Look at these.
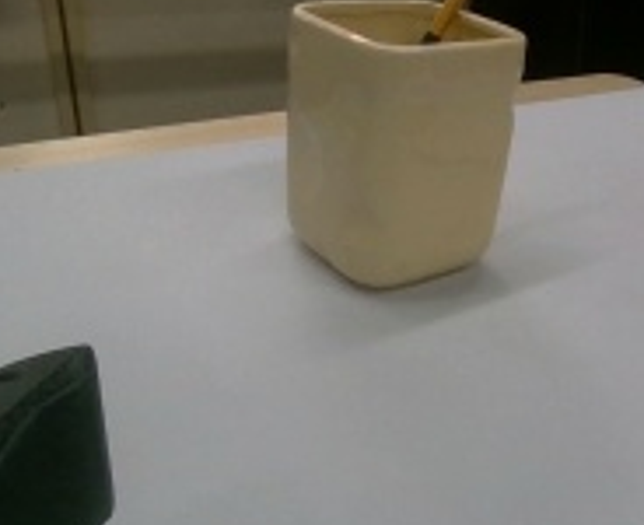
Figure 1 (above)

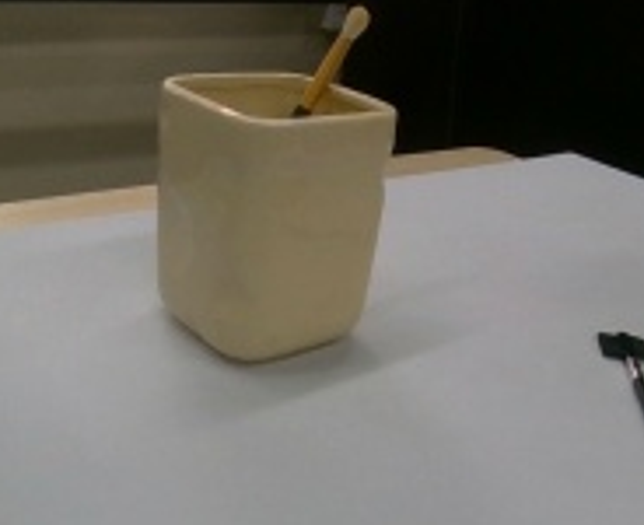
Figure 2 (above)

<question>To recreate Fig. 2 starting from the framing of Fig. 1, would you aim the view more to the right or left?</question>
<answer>right</answer>
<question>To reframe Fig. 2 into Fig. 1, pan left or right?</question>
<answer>left</answer>
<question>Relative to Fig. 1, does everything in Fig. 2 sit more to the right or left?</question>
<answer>left</answer>
